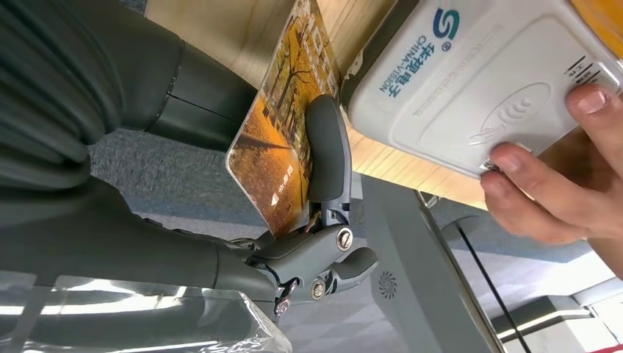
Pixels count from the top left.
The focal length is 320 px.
Between the spot at pixel (178, 200) and the spot at pixel (411, 265), which is nearer the lens?
the spot at pixel (411, 265)
Where along the depth axis is the spot at pixel (384, 296), counting from the camera?
107.2cm
Answer this for the image: the spot at pixel (447, 301) closer to the camera than the spot at pixel (491, 223)? True or false?
true
What depth would a depth sensor at the camera report for the spot at pixel (160, 148)?
113.4cm
